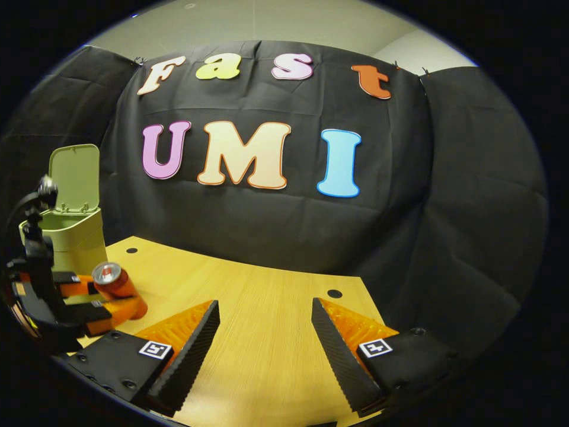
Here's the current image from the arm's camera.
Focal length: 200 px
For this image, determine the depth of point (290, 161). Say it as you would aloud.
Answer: Sixty-two centimetres.
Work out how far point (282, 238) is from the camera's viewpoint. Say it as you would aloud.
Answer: Sixty-six centimetres.
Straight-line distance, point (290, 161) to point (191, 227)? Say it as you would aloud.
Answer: Forty-five centimetres.
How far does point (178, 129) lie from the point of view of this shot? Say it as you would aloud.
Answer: Sixty-three centimetres.
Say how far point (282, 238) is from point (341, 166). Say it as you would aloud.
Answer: Thirty-four centimetres.
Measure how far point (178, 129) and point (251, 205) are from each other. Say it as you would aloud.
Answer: Forty-six centimetres.
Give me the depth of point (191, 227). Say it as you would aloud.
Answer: Sixty-eight centimetres.
